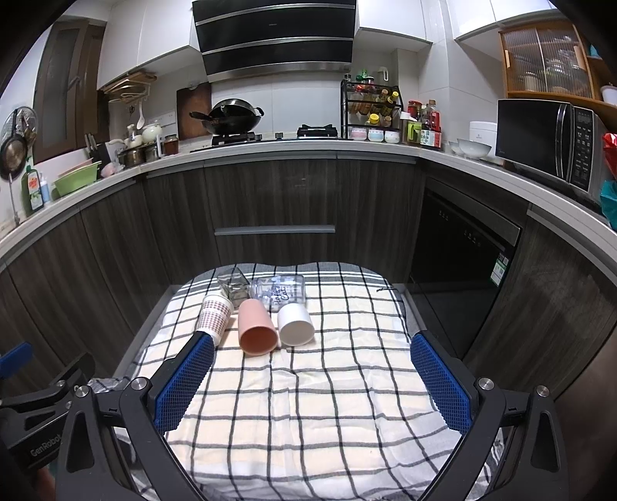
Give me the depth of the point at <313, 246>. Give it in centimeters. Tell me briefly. Estimated at 113.5 cm.
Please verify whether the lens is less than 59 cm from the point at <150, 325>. No
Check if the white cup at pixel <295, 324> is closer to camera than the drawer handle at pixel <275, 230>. Yes
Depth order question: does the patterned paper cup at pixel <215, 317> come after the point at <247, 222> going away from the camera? No
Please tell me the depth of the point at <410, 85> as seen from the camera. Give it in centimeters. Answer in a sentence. I'd say 103.4 cm.
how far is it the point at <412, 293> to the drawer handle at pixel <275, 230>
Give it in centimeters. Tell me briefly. Somewhere around 75.1 cm.
